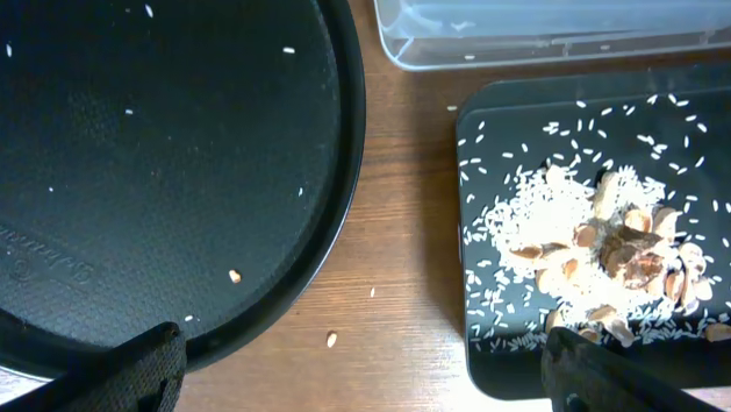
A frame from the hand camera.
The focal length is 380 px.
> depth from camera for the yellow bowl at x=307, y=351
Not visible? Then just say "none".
none
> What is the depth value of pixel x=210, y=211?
~255 mm
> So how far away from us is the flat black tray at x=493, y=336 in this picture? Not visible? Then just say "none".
~262 mm
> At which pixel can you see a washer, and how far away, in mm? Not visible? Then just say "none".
none
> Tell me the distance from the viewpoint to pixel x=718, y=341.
~257 mm
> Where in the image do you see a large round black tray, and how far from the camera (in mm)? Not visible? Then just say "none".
x=169, y=137, 250 mm
